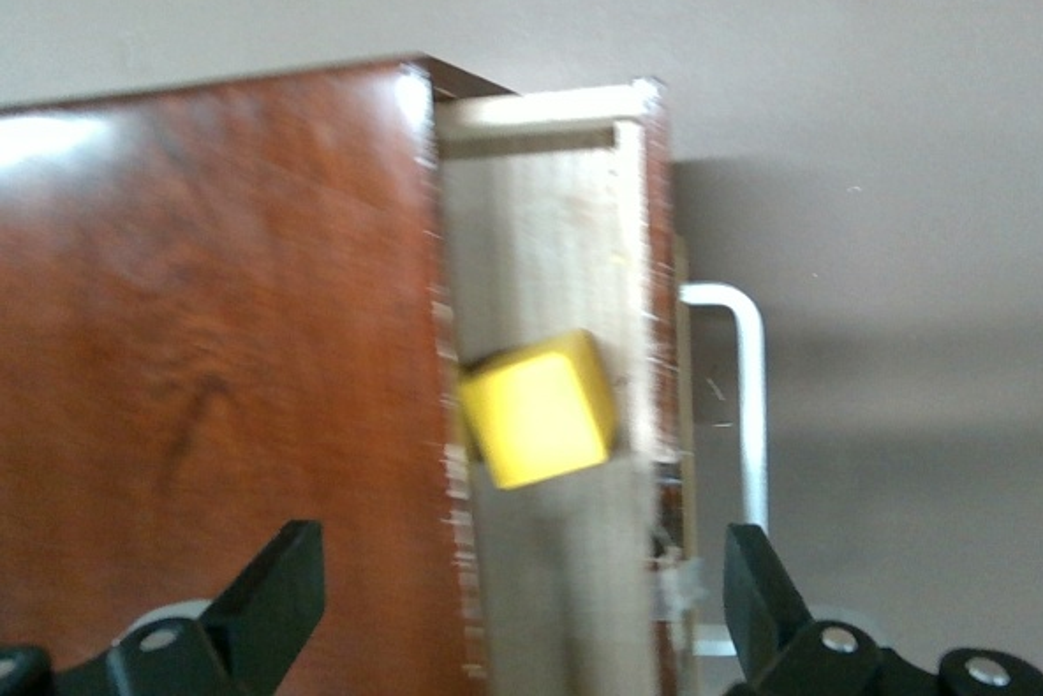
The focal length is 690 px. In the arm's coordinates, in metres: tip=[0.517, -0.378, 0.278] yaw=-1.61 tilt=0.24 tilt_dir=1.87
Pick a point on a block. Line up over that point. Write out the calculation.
Block: at (538, 404)
Going straight down, the gripper lands at: (616, 370)
Gap right in the picture ≈ -0.026 m
Gap up in the picture ≈ -0.004 m
Picture right, in the arm's axes = (cos(yaw), sin(yaw)) = (cos(-1.61), sin(-1.61)) = (-0.039, -0.999)
Picture up, in the arm's axes = (-sin(yaw), cos(yaw)) = (0.999, -0.039)
Move = gap right × picture right + gap up × picture up = -0.026 × (-0.039, -0.999) + (-0.004) × (0.999, -0.039) = (-0.003, 0.026) m
Goal = tip + move = (0.517, -0.378) + (-0.003, 0.026) = (0.514, -0.352) m
Distance to move = √((-0.003)² + 0.026²) = 0.026 m
Lined up before moving (within 0.02 m)? 0.026 ≥ 0.02, so no
